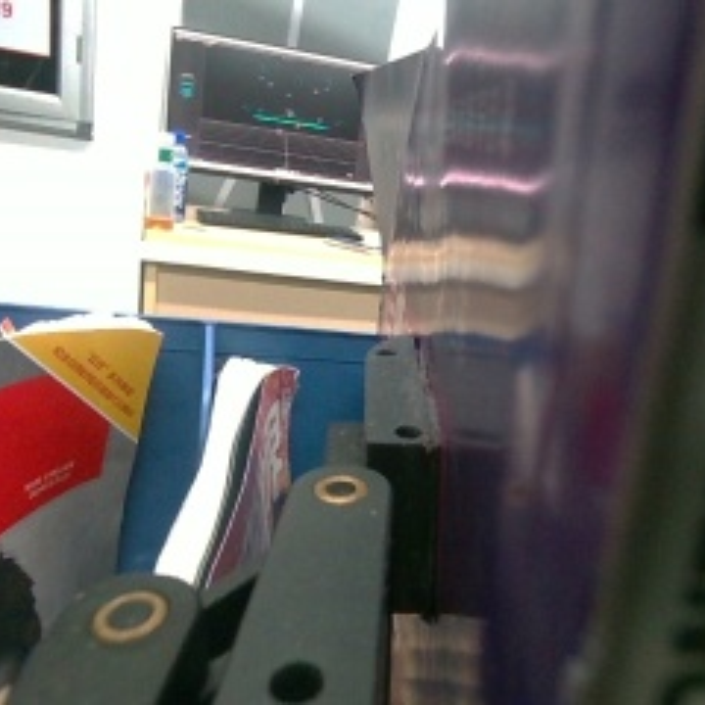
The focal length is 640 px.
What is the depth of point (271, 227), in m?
1.642
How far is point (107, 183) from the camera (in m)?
1.277
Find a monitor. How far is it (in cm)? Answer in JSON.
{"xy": [262, 101], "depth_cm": 168.6}
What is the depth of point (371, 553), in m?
0.068
